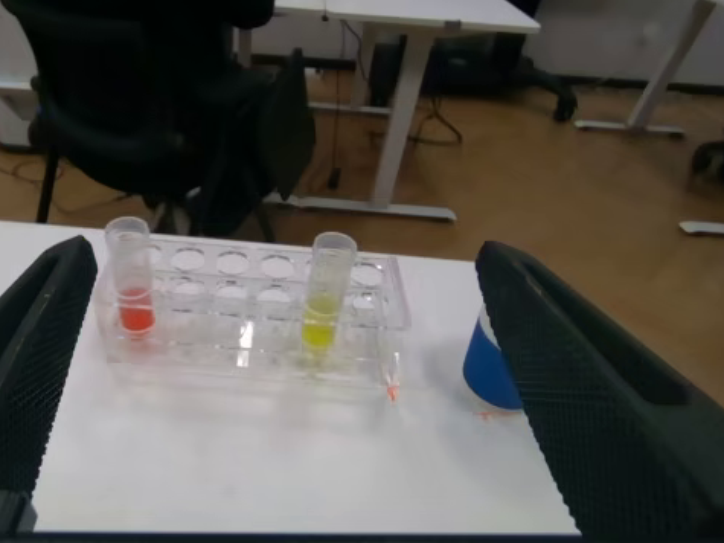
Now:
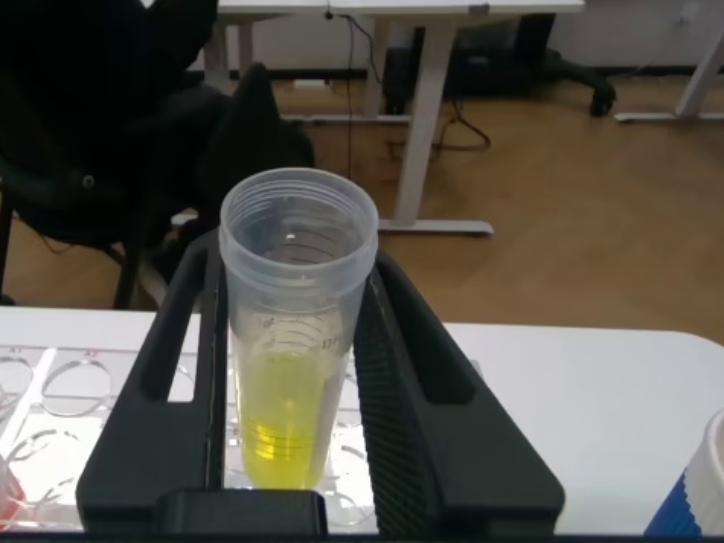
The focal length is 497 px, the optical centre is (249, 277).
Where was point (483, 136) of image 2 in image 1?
[457, 133]
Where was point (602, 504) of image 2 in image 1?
[461, 342]
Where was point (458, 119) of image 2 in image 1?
[435, 115]
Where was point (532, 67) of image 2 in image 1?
[504, 74]
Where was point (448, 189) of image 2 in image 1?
[421, 179]
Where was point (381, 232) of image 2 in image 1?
[359, 212]
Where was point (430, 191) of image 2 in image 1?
[404, 179]
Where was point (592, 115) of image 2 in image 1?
[555, 120]
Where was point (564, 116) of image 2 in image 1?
[531, 120]
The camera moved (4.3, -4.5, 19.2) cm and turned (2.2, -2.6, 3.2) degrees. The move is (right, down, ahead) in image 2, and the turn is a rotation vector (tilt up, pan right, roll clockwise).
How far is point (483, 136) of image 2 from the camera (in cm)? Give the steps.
In image 1: (457, 133)
Lens distortion: small
With the camera's turn undone = (457, 133) rotated by (-2.2, 2.6, -3.2) degrees = (474, 139)
Shift in x = 474 - 483 = -9 px, too small to triangulate
Estimated depth ~ 219.2 cm
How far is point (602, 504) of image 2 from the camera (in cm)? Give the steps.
In image 1: (461, 342)
Lens distortion: small
With the camera's turn undone = (461, 342) rotated by (-2.2, 2.6, -3.2) degrees = (493, 350)
Shift in y = 350 - 504 = -154 px
Pixels from centre = 350 - 277 = 73 px
Depth = (focal length * move down - pixels from centre * move ahead) / shift = (497 * (-4.5) - 73 * 19.2) / (-154) = (-2236.5 - 1401.6) / (-154) = -3638.1 / (-154) = 23.6 cm
